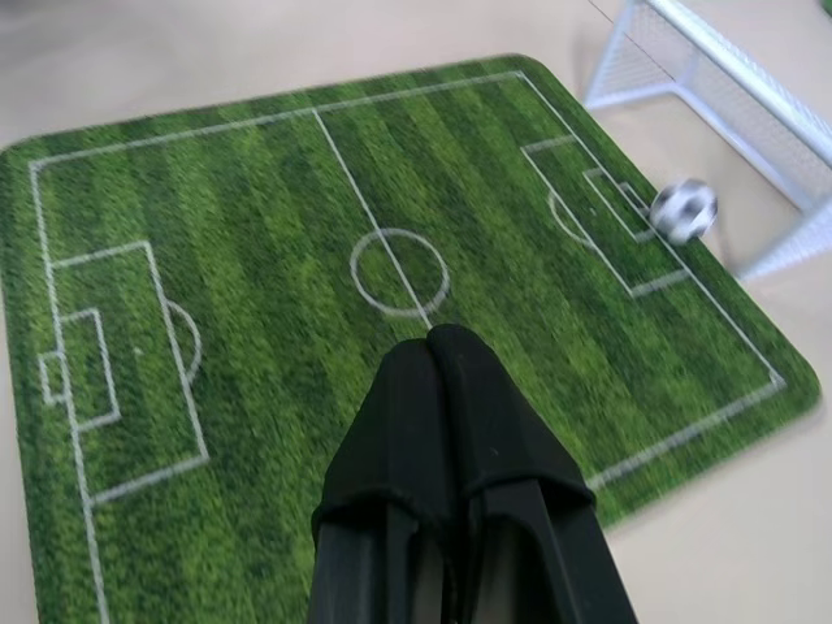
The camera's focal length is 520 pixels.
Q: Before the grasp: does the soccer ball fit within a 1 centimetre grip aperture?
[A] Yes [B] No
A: [B] No
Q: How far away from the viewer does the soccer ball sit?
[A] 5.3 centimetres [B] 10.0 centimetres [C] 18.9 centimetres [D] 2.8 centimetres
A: [C] 18.9 centimetres
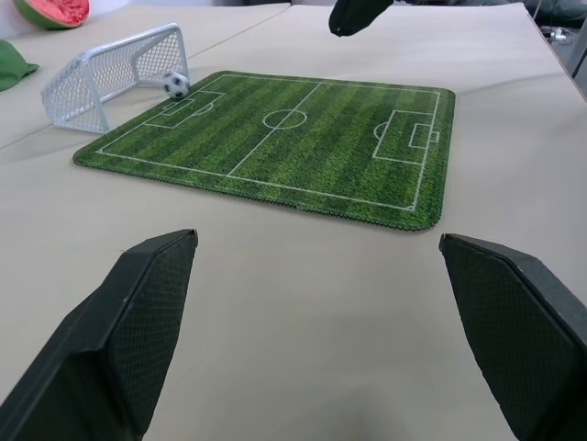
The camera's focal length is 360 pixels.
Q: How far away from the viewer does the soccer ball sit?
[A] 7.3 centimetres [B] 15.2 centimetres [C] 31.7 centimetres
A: [C] 31.7 centimetres
